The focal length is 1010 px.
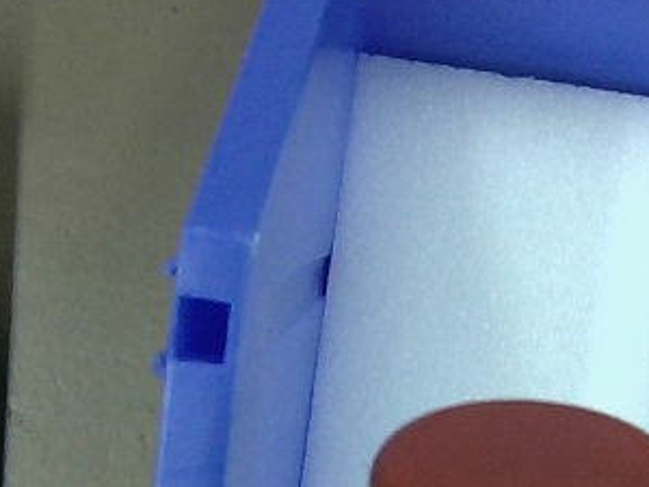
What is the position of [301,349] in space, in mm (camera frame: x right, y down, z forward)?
(-5, 25, 236)

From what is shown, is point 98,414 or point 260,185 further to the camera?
point 98,414

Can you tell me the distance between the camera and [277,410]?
21.4cm

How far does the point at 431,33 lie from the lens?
0.830 ft

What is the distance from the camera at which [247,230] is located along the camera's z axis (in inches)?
6.41

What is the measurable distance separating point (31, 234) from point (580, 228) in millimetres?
162

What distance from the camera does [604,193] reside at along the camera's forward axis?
0.261 metres

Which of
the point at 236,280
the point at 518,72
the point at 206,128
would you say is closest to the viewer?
the point at 236,280

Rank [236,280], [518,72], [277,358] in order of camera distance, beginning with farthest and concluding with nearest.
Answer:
[518,72] → [277,358] → [236,280]

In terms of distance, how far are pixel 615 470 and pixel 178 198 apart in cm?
20.0

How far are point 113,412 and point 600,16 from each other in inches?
7.18

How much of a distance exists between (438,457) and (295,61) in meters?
0.087

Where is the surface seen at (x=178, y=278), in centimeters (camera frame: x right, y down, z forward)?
(-2.3, 0.6, 16.3)

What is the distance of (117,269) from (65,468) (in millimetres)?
64

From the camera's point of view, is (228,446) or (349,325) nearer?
(228,446)

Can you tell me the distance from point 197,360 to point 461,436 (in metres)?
0.047

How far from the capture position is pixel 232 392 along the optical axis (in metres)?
0.163

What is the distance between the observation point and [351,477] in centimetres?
27.1

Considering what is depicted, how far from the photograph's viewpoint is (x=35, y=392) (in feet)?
1.030

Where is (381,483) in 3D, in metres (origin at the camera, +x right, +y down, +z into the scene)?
(0.007, 0.032, 0.131)

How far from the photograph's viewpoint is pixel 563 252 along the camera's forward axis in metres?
0.263

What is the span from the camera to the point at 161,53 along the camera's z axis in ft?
0.997

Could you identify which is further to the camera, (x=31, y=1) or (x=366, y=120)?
(x=31, y=1)
